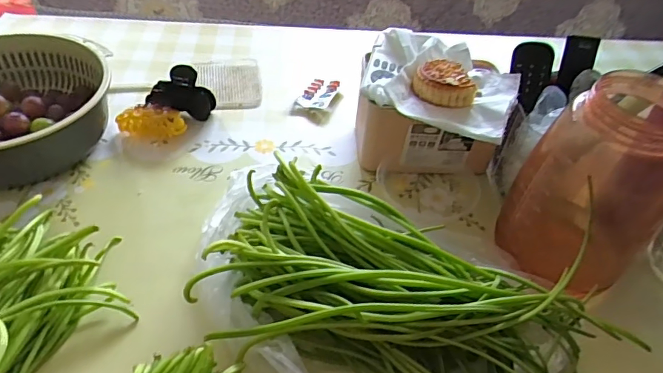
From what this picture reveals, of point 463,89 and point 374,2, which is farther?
point 374,2

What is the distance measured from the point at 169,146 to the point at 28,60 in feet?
0.714

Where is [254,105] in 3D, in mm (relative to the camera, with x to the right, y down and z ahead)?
(-107, -114, 666)

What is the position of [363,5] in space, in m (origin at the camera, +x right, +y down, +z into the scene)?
(0.082, -0.470, 1.238)

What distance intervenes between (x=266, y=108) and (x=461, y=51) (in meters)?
0.265

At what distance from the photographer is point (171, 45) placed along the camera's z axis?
0.767 meters

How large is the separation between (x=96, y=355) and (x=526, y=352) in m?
0.355

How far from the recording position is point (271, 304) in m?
0.376

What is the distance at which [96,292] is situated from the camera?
1.356 feet

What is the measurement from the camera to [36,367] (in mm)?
375

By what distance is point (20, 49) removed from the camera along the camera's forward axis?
0.602m

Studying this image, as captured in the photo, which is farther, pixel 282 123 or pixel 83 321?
pixel 282 123

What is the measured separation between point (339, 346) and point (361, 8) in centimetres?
103.5

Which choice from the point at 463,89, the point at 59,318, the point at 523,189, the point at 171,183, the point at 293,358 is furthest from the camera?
the point at 171,183

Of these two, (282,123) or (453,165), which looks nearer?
(453,165)

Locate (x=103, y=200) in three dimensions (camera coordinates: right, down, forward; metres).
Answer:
(-0.247, 0.015, 0.520)

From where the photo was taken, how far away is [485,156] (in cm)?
59.5

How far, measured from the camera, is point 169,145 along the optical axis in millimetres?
589

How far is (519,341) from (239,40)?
2.080 ft

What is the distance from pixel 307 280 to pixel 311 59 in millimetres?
493

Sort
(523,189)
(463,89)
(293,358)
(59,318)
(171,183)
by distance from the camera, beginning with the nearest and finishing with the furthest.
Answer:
1. (293,358)
2. (59,318)
3. (523,189)
4. (463,89)
5. (171,183)

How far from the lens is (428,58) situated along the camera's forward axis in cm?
55.5

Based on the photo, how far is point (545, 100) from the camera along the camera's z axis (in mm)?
507
